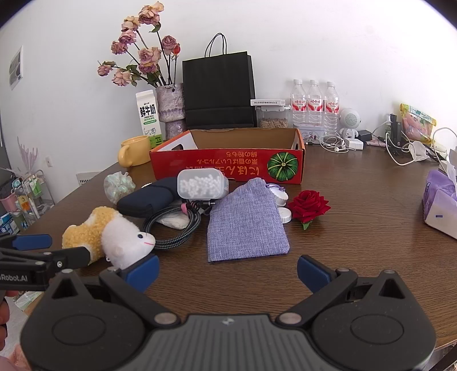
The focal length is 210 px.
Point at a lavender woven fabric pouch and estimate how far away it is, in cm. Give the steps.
Pixel: (245, 227)
Endpoints: (209, 222), (278, 214)
Apparent size = sqrt((278 - 209)**2 + (222 - 214)**2) = 69 px
Real size ~ 9.4 cm
Distance from the camera = focal length * real size / apparent size = 210 * 9.4 / 69 = 28.6 cm
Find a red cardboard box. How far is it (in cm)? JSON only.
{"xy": [245, 153], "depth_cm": 39.2}
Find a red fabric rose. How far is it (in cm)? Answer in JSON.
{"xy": [308, 205], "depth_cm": 28.2}
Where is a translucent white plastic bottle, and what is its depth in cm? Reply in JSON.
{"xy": [332, 99], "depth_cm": 64.3}
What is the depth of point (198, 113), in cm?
73.0
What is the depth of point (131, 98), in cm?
85.8
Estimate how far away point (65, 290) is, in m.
0.063
